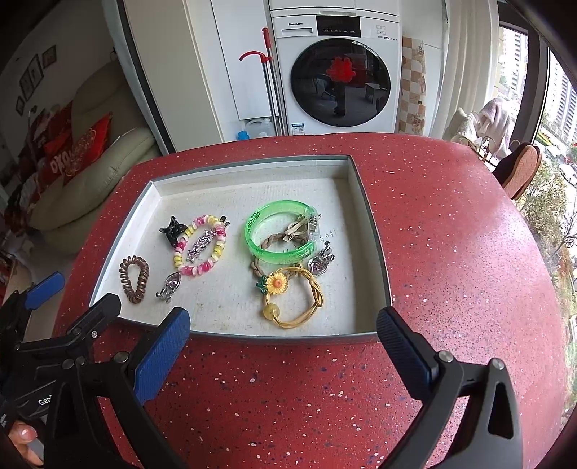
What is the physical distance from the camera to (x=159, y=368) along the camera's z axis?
70 millimetres

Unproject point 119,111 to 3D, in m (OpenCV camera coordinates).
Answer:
(-0.970, -0.804, 0.867)

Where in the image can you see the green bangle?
(280,235)

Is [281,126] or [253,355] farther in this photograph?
[281,126]

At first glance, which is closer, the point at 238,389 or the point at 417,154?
the point at 238,389

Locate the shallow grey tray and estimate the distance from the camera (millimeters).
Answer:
(375,253), 173 millimeters

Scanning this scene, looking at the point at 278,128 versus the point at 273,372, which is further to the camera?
the point at 278,128

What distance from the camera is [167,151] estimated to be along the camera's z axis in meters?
0.926

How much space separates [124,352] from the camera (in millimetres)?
63

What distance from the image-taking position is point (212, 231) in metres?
0.234

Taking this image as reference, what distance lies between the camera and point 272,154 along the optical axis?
0.338 m

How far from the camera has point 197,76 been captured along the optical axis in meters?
0.623

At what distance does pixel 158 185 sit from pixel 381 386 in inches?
14.54

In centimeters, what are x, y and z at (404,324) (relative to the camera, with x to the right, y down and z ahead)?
(5.4, 3.4, 8.3)

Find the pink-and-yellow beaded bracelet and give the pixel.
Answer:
[200,245]

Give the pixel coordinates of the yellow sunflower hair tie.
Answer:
[294, 298]

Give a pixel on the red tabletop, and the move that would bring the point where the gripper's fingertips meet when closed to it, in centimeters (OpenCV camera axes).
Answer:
(451, 224), offset (20.6, -6.4, 8.4)

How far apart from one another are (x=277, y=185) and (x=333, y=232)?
0.104 meters

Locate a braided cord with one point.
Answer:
[255, 266]

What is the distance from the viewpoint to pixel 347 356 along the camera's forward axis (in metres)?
0.155

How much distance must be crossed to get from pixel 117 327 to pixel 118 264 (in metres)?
0.078

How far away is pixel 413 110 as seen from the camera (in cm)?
89.0

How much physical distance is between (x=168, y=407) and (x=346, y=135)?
0.456 m
